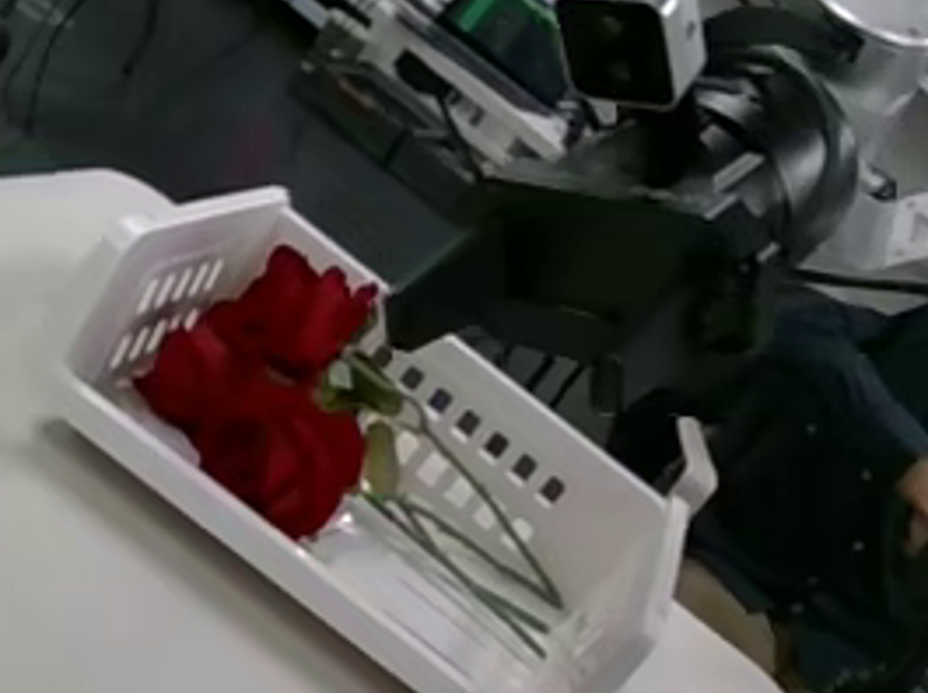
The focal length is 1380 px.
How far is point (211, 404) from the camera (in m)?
0.808
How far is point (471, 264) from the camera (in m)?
0.473
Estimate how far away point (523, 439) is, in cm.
96.4
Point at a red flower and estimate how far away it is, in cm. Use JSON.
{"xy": [299, 323], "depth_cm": 83.0}
